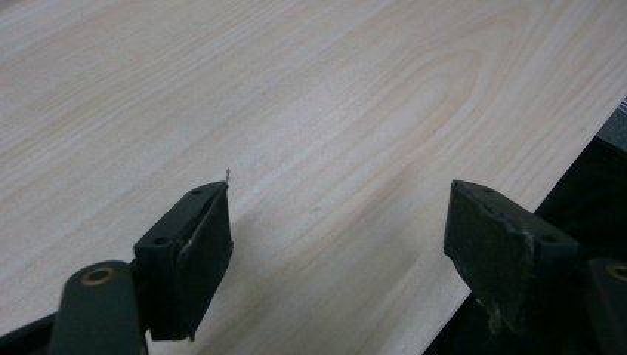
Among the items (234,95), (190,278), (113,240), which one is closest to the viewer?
(190,278)

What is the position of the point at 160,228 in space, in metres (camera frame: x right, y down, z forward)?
(-0.032, 0.010, 0.066)

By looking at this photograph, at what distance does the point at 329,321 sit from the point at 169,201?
0.069m

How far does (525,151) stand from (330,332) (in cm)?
10.8

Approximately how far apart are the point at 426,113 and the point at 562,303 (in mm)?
91

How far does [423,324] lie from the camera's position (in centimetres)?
10.7

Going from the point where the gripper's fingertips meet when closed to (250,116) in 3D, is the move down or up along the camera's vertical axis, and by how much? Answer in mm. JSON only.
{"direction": "up", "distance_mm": 32}

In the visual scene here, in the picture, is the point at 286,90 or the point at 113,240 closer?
the point at 113,240

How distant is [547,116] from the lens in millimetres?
142

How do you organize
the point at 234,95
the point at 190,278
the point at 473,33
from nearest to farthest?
the point at 190,278 < the point at 234,95 < the point at 473,33

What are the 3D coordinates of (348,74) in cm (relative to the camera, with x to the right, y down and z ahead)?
(1.5, -4.5, 14.1)

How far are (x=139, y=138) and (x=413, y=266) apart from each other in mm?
113

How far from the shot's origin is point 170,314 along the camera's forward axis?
0.063 meters

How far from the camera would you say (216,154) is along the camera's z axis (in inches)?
4.84

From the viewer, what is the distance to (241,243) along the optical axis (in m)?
0.112

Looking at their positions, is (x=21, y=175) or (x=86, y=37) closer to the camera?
(x=21, y=175)

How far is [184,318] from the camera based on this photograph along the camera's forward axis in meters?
0.064

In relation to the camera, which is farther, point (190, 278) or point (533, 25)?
point (533, 25)

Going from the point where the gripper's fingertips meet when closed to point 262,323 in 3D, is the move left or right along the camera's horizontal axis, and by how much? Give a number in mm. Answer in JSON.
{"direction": "left", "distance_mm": 26}

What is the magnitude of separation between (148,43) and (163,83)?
0.023 m

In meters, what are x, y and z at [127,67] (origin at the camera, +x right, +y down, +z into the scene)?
(-0.078, -0.046, 0.134)

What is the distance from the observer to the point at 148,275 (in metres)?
0.061

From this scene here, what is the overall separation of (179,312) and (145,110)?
0.093 metres

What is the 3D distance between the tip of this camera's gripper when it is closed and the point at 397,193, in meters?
0.025

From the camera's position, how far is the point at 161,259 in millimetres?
60

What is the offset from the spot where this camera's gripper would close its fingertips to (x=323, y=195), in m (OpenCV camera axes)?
(-0.006, -0.001, 0.007)

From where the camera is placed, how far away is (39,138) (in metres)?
0.120
